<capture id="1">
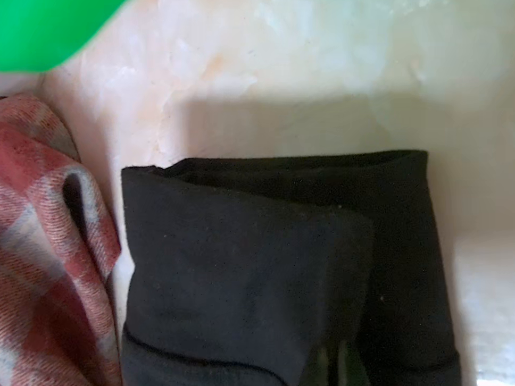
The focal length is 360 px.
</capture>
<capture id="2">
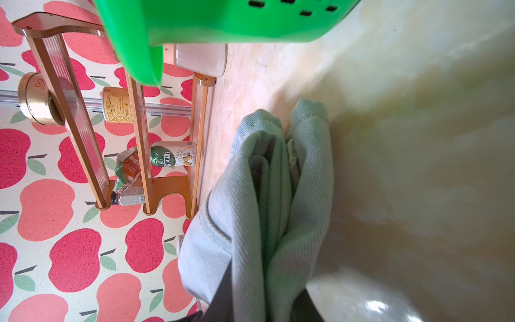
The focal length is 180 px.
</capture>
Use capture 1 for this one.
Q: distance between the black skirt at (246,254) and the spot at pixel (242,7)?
0.100 meters

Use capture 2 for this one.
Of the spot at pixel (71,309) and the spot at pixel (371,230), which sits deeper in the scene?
the spot at pixel (71,309)

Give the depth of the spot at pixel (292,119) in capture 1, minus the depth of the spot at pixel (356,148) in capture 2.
0.056 meters

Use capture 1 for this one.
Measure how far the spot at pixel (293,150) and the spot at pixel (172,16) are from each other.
0.096 meters

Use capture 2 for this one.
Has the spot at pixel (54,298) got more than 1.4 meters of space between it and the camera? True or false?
false

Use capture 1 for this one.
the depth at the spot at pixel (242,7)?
0.154 meters

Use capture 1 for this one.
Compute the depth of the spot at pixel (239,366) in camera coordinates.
0.132 meters

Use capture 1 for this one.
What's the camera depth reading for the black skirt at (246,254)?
0.119 meters

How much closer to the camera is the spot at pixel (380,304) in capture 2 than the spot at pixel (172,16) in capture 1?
0.104 meters

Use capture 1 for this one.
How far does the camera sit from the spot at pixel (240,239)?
0.119 meters

